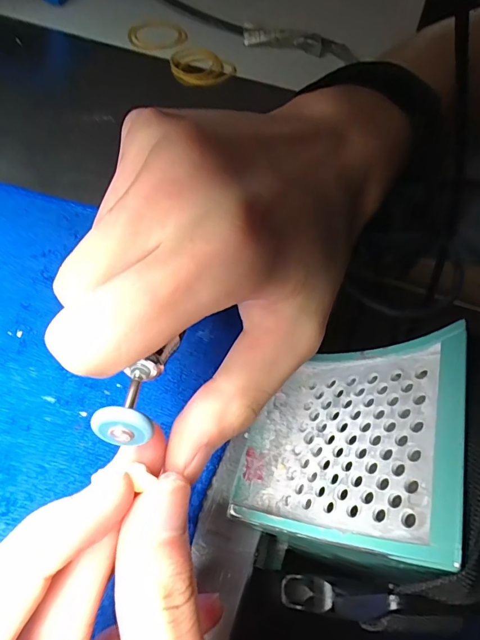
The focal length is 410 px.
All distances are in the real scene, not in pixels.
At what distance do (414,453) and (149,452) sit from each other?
0.282 feet

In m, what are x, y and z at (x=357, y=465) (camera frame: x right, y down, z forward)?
(0.042, 0.053, 0.149)

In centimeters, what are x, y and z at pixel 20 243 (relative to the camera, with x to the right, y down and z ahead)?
(-12.0, -4.2, 22.6)

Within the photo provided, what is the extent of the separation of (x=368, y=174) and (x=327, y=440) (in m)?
0.108

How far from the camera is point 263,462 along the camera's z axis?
172 mm

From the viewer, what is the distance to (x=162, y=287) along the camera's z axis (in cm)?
10.2

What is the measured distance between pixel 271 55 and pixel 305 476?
0.330 meters

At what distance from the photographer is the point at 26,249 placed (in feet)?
0.735

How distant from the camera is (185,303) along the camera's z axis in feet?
0.342

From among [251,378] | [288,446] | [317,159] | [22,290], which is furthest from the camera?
[22,290]

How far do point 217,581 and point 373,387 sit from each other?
0.094 meters

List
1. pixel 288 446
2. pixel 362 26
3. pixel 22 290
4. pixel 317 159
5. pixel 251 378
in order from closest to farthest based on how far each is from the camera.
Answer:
1. pixel 251 378
2. pixel 317 159
3. pixel 288 446
4. pixel 22 290
5. pixel 362 26

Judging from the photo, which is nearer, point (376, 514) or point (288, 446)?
point (376, 514)

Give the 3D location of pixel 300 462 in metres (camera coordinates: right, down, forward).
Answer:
(0.025, 0.058, 0.169)

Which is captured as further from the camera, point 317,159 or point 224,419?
point 317,159

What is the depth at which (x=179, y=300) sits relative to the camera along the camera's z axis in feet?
0.338

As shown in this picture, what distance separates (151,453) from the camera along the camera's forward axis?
11.5 cm

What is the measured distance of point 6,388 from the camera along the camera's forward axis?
0.607ft

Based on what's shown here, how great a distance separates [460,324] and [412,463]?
48 millimetres

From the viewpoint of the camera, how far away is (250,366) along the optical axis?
12.8 centimetres

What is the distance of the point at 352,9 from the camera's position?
17.36 inches

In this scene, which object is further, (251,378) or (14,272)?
(14,272)

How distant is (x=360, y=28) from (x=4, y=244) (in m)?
0.458
